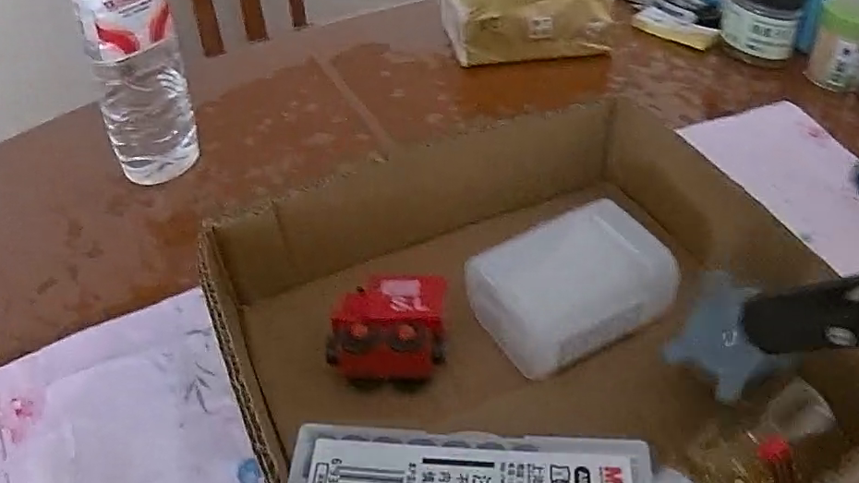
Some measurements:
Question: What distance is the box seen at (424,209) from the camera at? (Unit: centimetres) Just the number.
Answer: 36.9

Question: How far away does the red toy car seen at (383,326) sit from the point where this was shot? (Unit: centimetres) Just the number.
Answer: 30.7

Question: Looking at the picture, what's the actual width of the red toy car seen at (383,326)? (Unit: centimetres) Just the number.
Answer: 5.1

